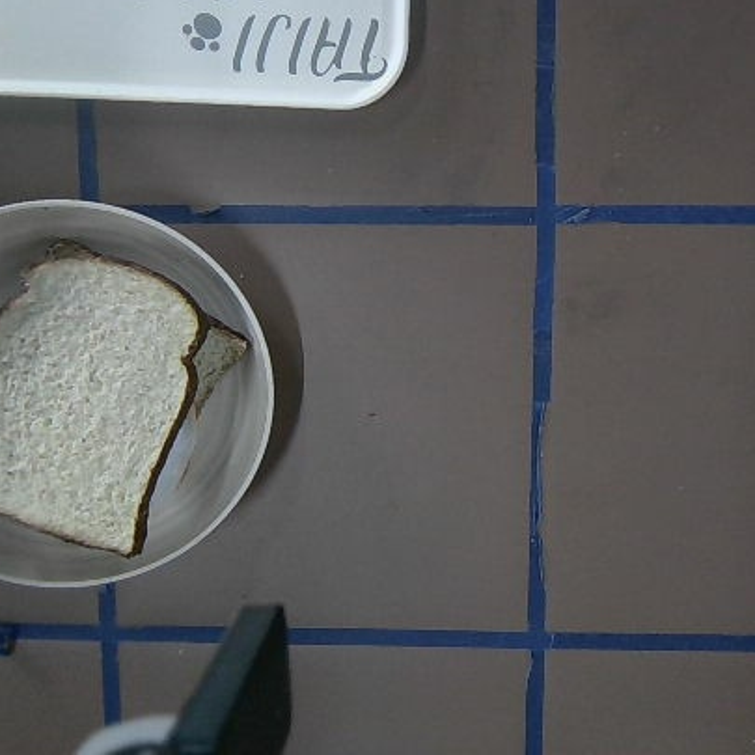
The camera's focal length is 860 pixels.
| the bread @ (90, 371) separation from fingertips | 0.368 meters. |
